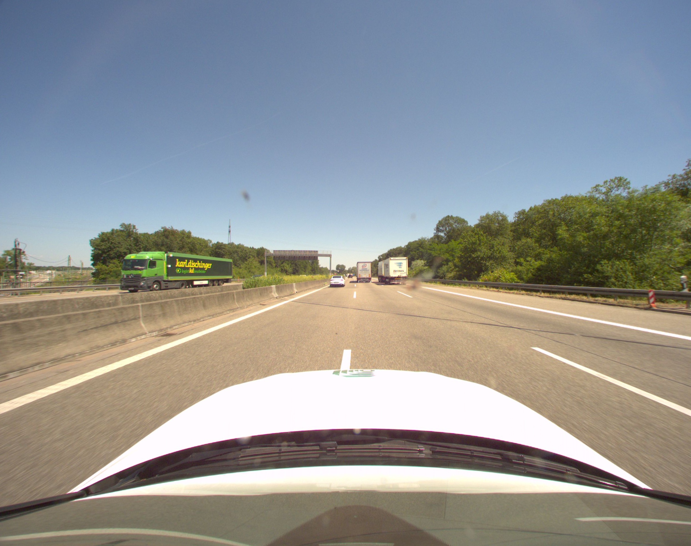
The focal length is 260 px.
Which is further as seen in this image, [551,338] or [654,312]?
[654,312]

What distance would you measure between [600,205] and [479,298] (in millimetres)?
9784

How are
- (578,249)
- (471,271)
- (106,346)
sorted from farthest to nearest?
1. (471,271)
2. (578,249)
3. (106,346)

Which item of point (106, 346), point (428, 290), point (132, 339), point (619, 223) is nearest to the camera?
point (106, 346)

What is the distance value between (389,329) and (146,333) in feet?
20.2

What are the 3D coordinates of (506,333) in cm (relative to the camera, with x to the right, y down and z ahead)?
(378, 149, 628)

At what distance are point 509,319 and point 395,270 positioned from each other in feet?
87.7

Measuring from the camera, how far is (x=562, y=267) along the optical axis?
17436 millimetres

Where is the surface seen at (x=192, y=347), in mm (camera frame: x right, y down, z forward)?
(-3354, 1602, 5493)

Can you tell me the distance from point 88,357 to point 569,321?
11899 mm

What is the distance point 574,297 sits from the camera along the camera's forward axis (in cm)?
1355

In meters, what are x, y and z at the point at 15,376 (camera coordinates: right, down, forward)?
(-5.05, 1.57, 3.89)

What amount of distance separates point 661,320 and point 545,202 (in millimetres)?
54607

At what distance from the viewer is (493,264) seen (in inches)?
1263

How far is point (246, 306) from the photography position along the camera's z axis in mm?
12162

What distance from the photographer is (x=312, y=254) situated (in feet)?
247

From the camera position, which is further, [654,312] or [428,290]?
[428,290]

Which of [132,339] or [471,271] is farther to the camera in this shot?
[471,271]

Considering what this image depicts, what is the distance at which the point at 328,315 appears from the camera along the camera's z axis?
960 cm

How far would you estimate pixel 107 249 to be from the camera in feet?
235

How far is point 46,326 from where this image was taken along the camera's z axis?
15.0 ft

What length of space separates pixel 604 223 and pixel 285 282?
69.3ft

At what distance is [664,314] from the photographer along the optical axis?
883 cm
